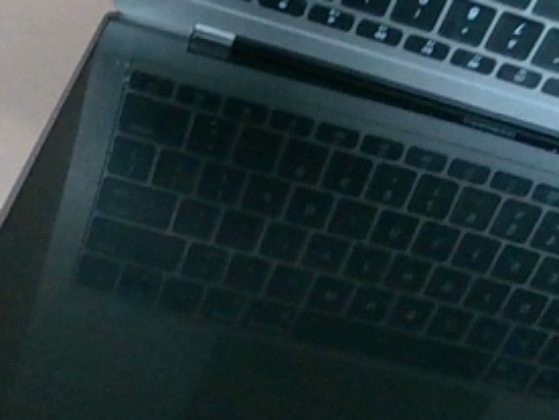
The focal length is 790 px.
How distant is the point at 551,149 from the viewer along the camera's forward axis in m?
0.320

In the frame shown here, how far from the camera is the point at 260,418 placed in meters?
0.164

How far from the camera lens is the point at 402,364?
19.4 cm

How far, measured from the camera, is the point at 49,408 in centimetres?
14.5

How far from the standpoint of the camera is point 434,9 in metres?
0.286

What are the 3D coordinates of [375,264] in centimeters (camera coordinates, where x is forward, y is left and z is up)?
(22.1, -2.6, -1.5)

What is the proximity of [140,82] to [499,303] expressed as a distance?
0.427ft

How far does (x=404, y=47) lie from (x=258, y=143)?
0.079 meters

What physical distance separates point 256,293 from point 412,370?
41 mm

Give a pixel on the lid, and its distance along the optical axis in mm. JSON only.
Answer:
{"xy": [365, 293], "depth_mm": 210}

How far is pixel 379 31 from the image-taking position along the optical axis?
0.953 ft

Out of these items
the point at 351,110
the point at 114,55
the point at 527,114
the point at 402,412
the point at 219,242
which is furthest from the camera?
the point at 527,114

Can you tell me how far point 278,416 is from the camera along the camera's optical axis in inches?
6.56

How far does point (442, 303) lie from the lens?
218 millimetres

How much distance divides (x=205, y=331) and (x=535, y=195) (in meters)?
0.154

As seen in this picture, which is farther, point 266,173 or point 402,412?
point 266,173

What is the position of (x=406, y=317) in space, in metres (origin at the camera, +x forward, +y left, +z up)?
(0.208, -0.032, -0.028)

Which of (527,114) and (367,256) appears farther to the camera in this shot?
(527,114)
